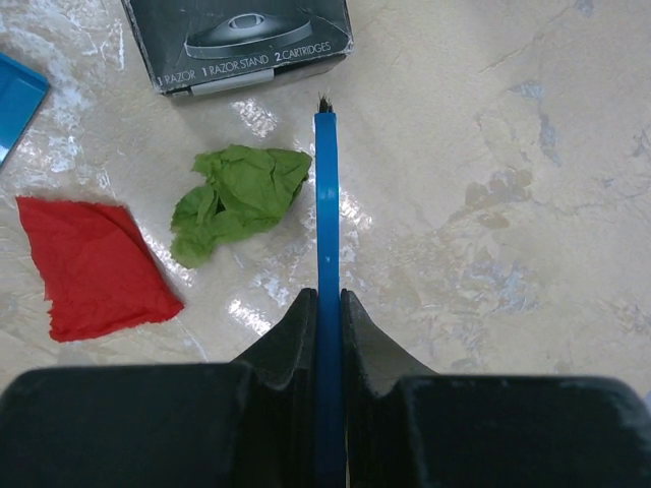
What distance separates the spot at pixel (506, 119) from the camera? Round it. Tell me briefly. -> From the lens, the spot at pixel (506, 119) is about 29 cm away.
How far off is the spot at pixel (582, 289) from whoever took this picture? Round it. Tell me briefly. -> From the lens, the spot at pixel (582, 289) is about 34 cm away.
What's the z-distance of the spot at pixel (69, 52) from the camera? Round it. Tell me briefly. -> The camera sees the spot at pixel (69, 52) at a depth of 21 cm.
